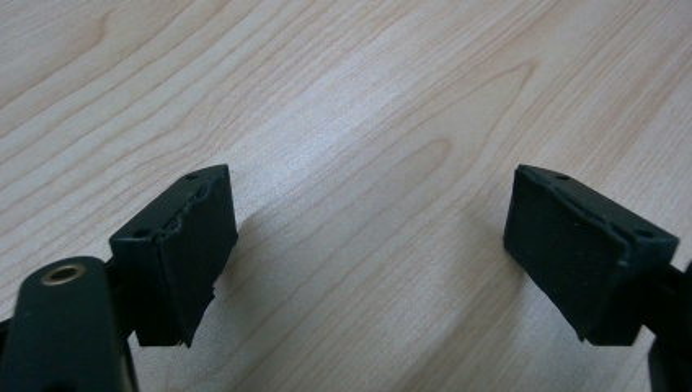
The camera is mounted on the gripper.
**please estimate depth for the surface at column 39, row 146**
11.5 centimetres from the camera.

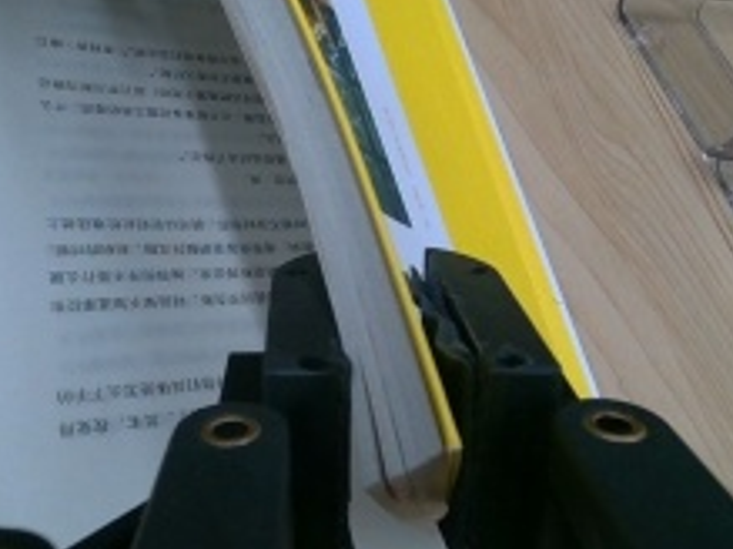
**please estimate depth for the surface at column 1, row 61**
17.6 centimetres from the camera.

